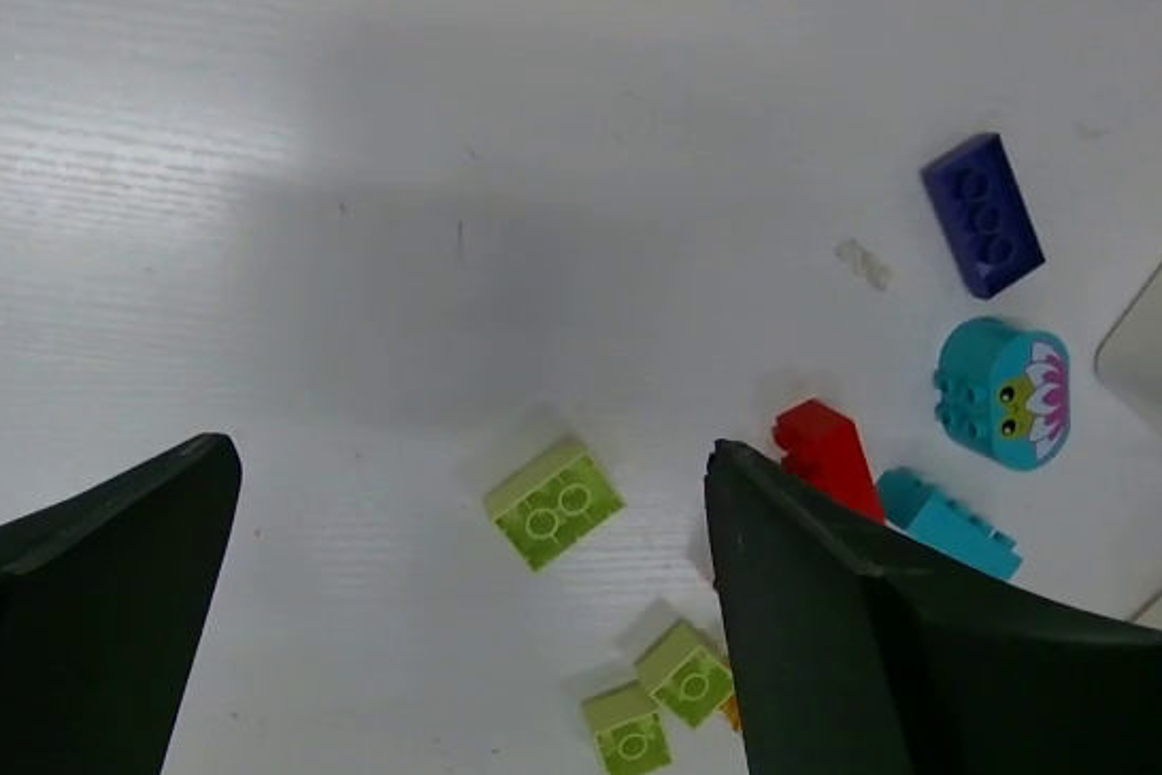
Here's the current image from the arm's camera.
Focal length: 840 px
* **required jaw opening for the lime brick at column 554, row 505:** 5cm.
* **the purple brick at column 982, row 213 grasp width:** 4cm.
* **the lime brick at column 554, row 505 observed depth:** 33cm.
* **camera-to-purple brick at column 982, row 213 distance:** 35cm.
